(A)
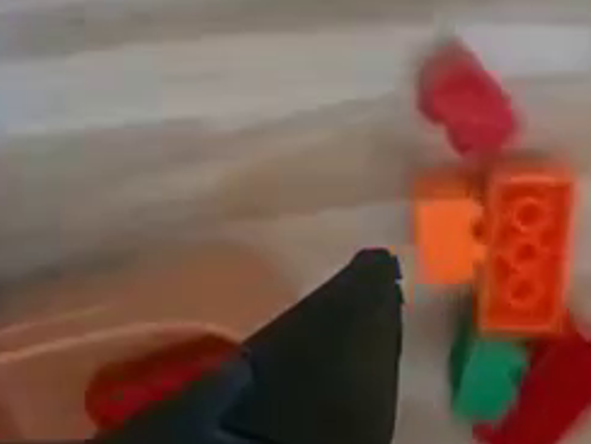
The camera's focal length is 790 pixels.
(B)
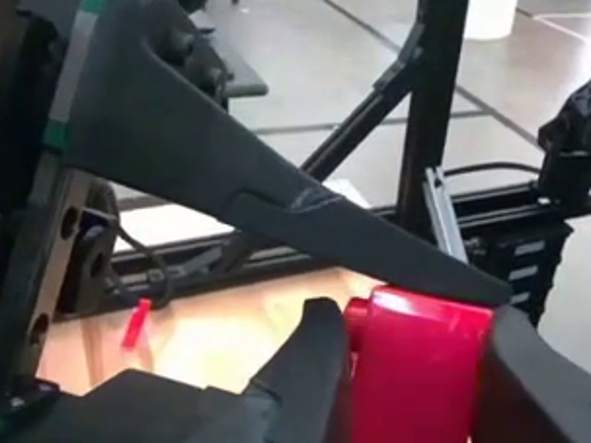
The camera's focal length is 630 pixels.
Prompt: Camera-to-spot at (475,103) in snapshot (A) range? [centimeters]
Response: 26.6 cm

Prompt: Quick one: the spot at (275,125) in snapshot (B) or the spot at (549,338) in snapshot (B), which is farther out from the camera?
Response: the spot at (275,125) in snapshot (B)

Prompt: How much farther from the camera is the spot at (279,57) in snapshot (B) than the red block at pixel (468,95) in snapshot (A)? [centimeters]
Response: 352.9 cm

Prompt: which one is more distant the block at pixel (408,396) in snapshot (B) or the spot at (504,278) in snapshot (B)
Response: the spot at (504,278) in snapshot (B)

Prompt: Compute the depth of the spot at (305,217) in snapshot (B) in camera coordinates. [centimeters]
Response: 10.5 cm

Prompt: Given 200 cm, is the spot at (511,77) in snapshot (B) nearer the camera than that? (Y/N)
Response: N

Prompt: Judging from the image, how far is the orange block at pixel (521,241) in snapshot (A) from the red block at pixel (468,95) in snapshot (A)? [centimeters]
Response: 5.8 cm

